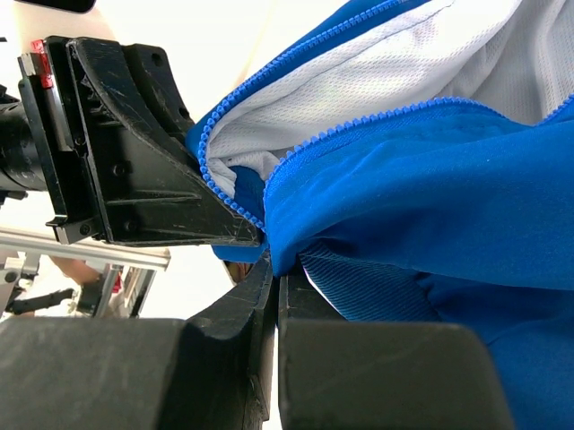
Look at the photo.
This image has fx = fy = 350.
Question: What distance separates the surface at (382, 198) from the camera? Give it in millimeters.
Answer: 108 mm

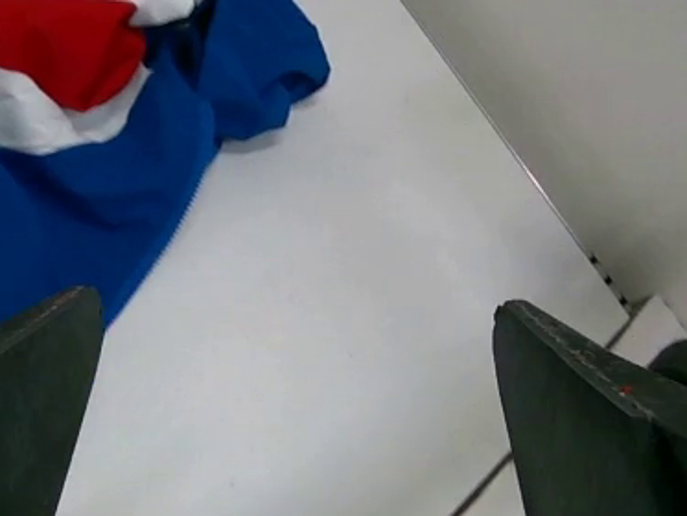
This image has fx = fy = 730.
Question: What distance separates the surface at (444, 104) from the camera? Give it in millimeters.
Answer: 821 mm

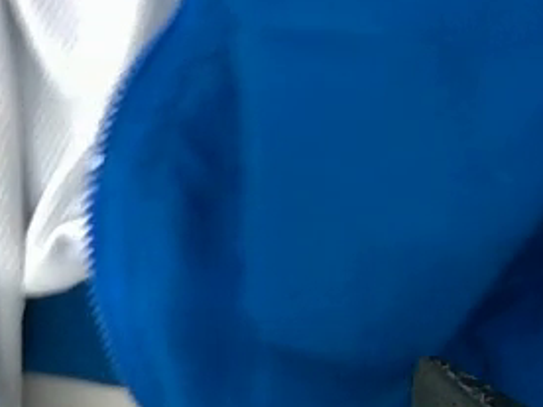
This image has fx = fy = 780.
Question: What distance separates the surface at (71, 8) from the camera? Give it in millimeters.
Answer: 238 mm

